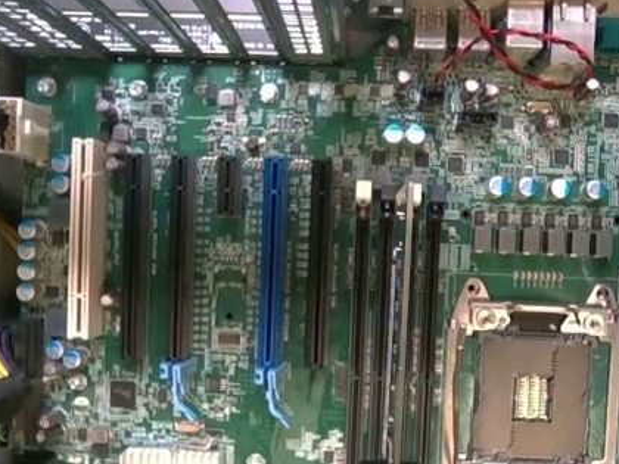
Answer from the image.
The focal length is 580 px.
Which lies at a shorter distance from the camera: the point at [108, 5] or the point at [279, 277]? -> the point at [108, 5]
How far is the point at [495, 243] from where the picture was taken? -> 0.248 meters
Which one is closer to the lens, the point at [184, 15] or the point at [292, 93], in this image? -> the point at [184, 15]
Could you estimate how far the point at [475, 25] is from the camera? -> 0.238 meters
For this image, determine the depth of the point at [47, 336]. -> 0.267 meters
